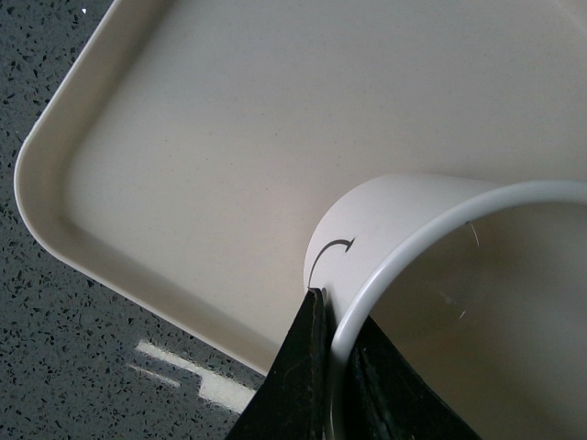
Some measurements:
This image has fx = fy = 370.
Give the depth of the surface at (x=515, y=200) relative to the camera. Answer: Around 68 mm.
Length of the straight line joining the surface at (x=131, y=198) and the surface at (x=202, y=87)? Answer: Around 55 mm.
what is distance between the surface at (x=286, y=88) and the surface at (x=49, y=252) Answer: Around 116 mm.
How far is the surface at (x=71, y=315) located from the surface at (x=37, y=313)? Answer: Around 14 mm.
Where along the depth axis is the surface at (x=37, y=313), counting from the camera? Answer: Around 158 mm.
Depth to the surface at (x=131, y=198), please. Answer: Around 154 mm.
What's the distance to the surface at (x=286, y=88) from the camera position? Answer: Around 156 mm.
